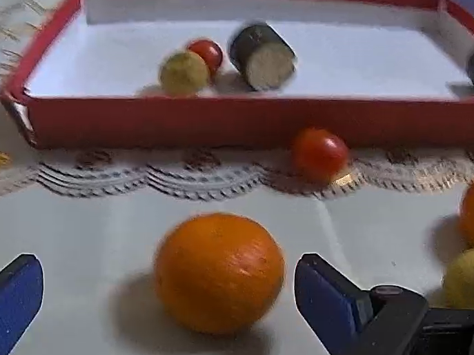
(1) Suppose the gripper picks items starting from the bottom of the frame and working up. Which of the small red tomato at <318, 151> or the orange at <218, 267> does it pick second?
Solution: The small red tomato
(2) If x runs from the photo's left edge rightward, is the orange at <218, 267>'s x minus the small red tomato at <318, 151>'s x positive?
Solution: No
(3) Suppose the arm on whichever side of the frame is closer handles the red tray at <379, 77>. Is that the right-side arm?
Solution: Yes
(4) To centre the red tray at <379, 77>, which direction would be counterproductive to pan, left or right?
Solution: Left
(5) Which direction word would mislead someone about where the small red tomato at <318, 151> is relative to the orange at <218, 267>, left or right?
Solution: Left
(6) Suppose a sound pulse were emitted from the camera. Which would it hit sooner, the small red tomato at <318, 151> or the orange at <218, 267>?
Solution: The orange
